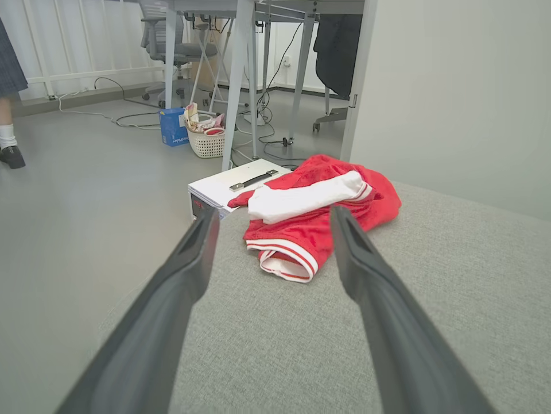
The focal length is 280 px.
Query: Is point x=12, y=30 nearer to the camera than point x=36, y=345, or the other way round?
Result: point x=36, y=345
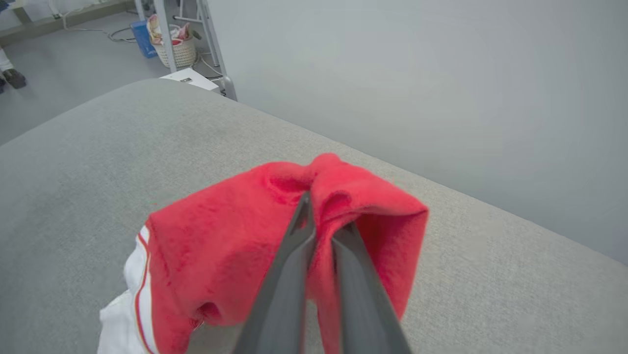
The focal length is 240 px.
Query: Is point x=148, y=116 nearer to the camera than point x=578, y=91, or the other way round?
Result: point x=578, y=91
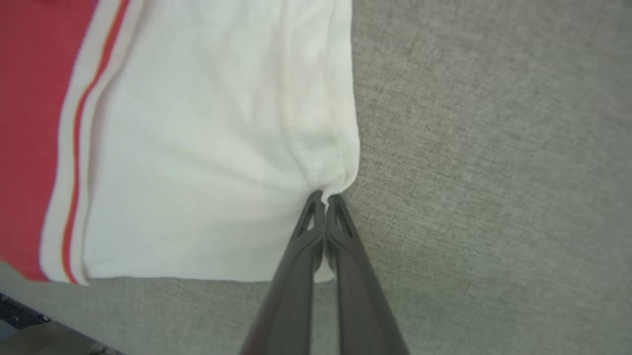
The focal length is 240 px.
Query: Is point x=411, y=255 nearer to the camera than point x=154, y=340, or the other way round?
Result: point x=411, y=255
